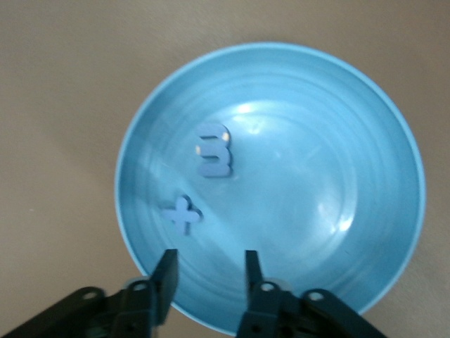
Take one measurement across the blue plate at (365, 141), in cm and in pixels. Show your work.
True span ≈ 19.7 cm
Opposite edges: (117, 210), (421, 159)
Span in pixels = √((421 − 117)² + (210 − 159)²) = 308 px
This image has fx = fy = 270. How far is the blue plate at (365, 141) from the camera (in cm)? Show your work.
Distance from the camera = focal length × true span / span in pixels = 270 × 19.7 / 308 = 17.3 cm
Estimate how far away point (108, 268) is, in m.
0.23
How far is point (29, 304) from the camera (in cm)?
25.0
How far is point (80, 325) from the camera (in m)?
0.10
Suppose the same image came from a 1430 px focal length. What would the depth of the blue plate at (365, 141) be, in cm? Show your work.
Distance from the camera = focal length × true span / span in pixels = 1430 × 19.7 / 308 = 91.5 cm
